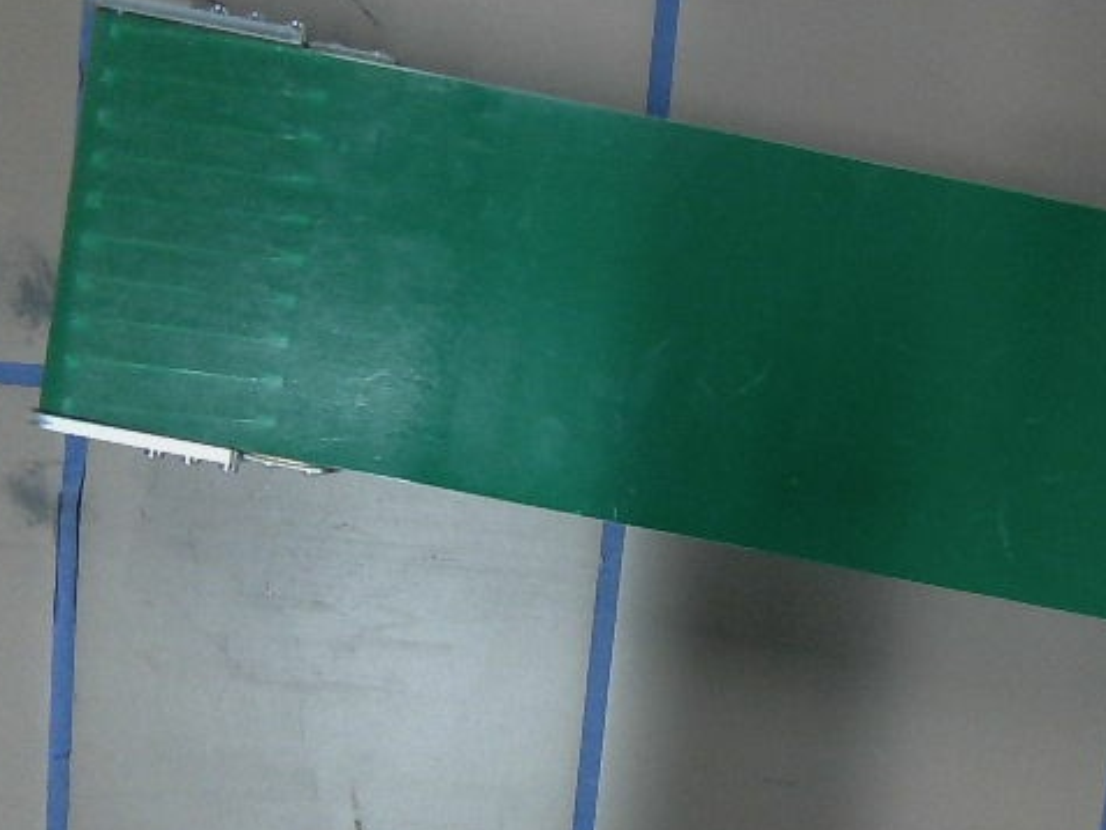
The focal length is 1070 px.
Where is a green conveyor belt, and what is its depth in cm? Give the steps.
Location: (337, 263)
Edge pixels: (698, 533), (773, 144)
Apparent span = sqrt((773 - 698)^2 + (533 - 144)^2) = 396 px
Actual span ≈ 14.6 cm
Depth = focal length * actual span / apparent span = 1070 * 14.6 / 396 = 39.4 cm
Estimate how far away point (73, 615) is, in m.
0.482
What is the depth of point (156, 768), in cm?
49.0
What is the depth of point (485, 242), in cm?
39.5
